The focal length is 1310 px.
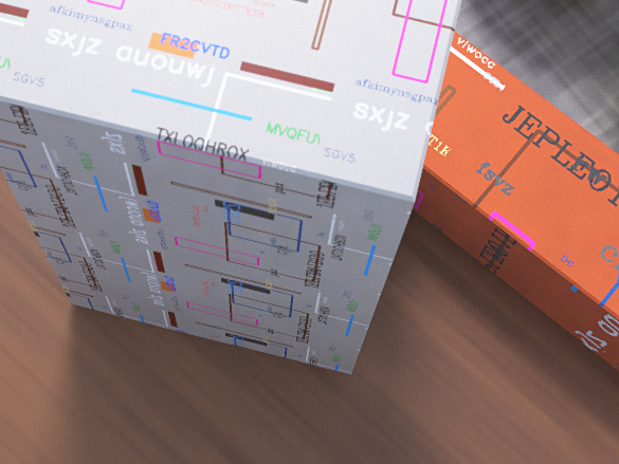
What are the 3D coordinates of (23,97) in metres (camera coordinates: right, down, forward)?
(-0.056, -0.026, 0.255)

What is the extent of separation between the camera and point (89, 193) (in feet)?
0.983

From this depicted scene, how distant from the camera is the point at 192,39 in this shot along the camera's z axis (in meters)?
0.261

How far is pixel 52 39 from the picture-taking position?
0.259 meters

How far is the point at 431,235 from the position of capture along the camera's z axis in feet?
1.409

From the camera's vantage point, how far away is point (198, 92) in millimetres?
257

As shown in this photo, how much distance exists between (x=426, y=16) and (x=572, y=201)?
5.73 inches

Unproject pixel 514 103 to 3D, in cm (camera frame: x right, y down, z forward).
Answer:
(6.3, -4.0, 40.4)

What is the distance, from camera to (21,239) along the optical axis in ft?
1.389

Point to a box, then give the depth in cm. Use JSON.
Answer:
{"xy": [219, 132], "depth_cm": 25.5}

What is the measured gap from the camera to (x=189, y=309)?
0.383m

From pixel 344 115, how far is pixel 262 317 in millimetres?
125

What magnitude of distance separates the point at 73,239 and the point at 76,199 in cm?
3.7

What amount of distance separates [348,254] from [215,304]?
0.278ft

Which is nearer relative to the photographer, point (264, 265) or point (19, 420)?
point (264, 265)

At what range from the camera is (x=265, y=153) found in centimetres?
25.4
